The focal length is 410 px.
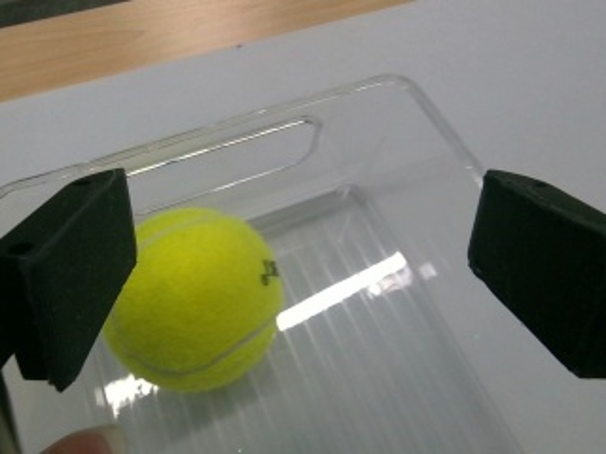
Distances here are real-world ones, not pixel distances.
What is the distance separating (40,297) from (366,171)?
18.9cm

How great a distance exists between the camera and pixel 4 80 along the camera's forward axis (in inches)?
10.61

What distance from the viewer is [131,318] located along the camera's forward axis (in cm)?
12.4

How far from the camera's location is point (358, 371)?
17.9cm

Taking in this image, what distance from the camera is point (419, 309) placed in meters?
0.196

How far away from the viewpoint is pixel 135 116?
234 mm

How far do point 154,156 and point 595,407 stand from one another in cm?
21.2

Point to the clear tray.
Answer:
(404, 122)

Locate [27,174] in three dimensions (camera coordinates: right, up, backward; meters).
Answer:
(-0.148, 0.028, -0.210)

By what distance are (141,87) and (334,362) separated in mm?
195

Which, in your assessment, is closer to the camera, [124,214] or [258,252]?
[124,214]

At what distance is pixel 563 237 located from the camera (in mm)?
78

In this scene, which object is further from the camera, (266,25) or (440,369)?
(266,25)

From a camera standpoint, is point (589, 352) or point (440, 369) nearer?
point (589, 352)

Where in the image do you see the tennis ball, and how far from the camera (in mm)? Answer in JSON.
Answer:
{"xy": [196, 299], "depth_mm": 124}

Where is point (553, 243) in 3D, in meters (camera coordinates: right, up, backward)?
(0.047, -0.003, -0.080)

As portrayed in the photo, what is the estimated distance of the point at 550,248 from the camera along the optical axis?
0.080 metres

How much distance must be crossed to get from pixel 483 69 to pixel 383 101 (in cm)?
7.9

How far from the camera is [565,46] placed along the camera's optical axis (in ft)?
0.989
